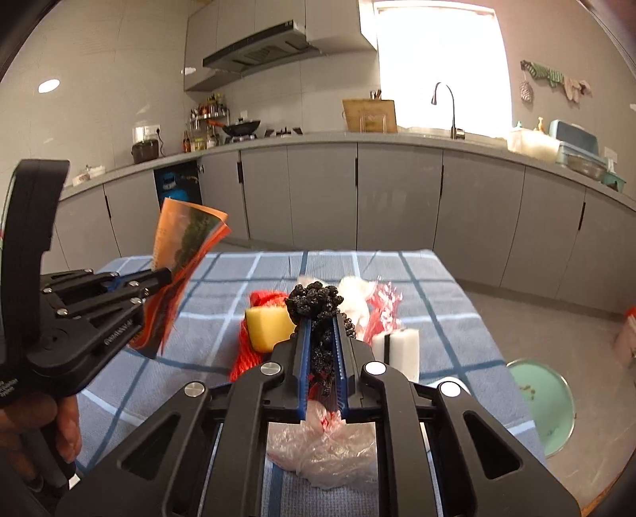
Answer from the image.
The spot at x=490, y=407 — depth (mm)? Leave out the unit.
186
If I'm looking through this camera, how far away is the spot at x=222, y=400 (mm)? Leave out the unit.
62
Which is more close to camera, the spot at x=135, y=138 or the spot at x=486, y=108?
spot at x=486, y=108
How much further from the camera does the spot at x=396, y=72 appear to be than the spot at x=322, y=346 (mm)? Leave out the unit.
1151
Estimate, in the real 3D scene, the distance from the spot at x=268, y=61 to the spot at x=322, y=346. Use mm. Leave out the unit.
2316
